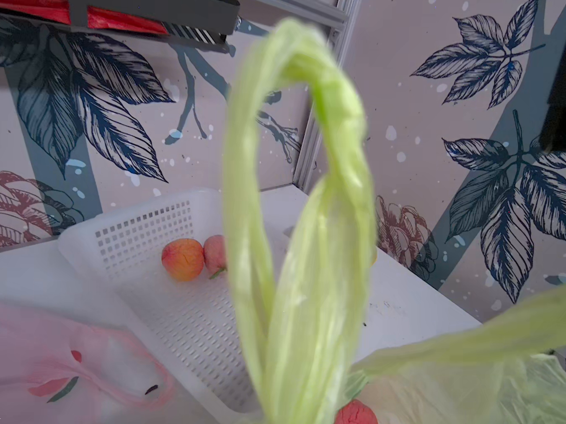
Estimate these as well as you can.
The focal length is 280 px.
I need the width of the peach located at [181, 257]. Answer in m. Answer in a sentence. The true width of the peach located at [181, 257] is 0.064 m.
I need the actual distance from the pink bag located at [8, 381] to the peach located at [181, 257], not the on-screen one. Answer in m. Answer in a sentence. Between the pink bag located at [8, 381] and the peach located at [181, 257], the distance is 0.234 m.
